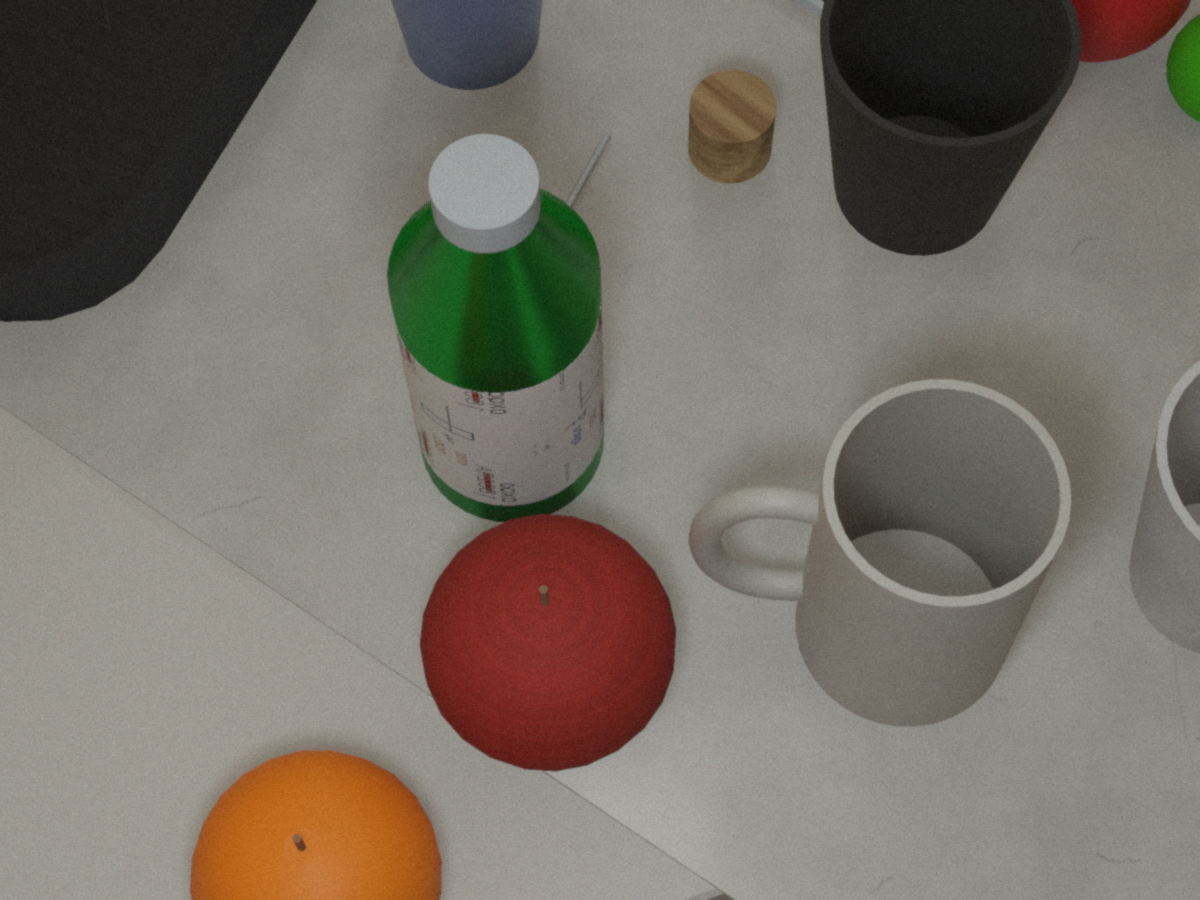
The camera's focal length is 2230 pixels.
I want to know how far the driver bit is from the camera. (in inches) Tell me briefly. It's about 31.4 inches away.
How much jaw opening does the cylinder require, in inches? Tell me briefly. Maybe 1.1 inches.
I'd like the distance from the camera to the cup at pixel (943, 95). (in inches) Tell me briefly. The depth is 31.2 inches.
Next: the cylinder or the bottle, which is closer to the camera? Tell me briefly. The bottle is closest.
